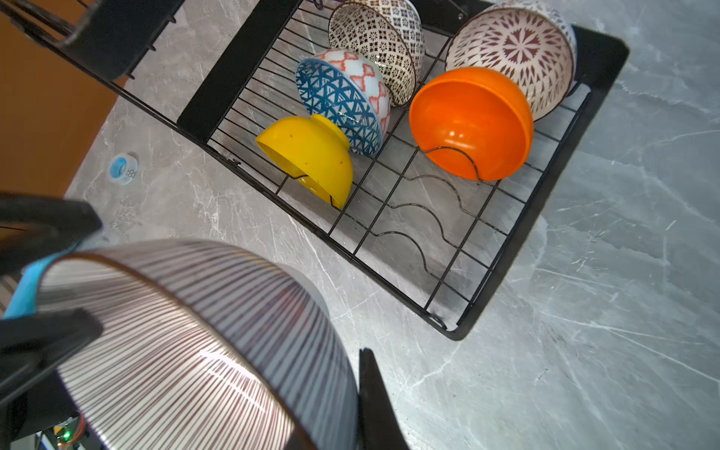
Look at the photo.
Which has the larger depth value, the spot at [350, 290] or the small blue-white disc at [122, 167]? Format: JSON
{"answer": "small blue-white disc at [122, 167]"}

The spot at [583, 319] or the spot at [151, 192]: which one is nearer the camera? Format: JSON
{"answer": "spot at [583, 319]"}

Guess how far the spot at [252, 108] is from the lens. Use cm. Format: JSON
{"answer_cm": 40.0}

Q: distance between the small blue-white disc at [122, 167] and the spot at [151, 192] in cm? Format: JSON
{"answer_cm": 8.6}

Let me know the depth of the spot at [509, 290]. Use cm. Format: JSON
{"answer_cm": 26.1}

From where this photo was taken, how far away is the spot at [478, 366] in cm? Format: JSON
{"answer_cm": 25.2}

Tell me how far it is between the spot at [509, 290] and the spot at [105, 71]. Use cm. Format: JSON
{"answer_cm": 33.6}

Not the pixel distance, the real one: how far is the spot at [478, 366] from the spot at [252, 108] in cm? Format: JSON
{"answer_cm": 44.1}

